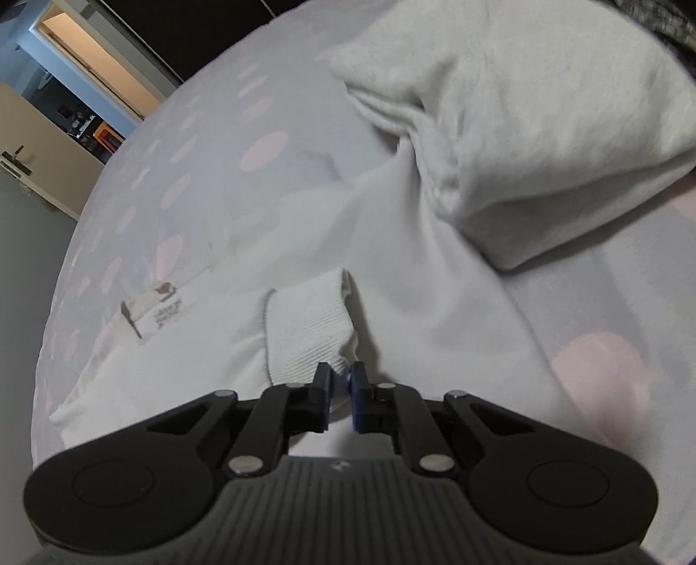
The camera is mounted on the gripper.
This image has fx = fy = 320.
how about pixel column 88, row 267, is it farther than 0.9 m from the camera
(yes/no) No.
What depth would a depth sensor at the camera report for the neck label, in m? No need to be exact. It's roughly 0.31 m from the lens.
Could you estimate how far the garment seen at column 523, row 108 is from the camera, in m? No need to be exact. Its depth is about 0.12 m.
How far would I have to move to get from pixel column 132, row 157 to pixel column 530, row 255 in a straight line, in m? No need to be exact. Around 1.06 m, point to point.
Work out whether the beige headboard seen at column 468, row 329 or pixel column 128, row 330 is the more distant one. I don't see the beige headboard anywhere in the frame.
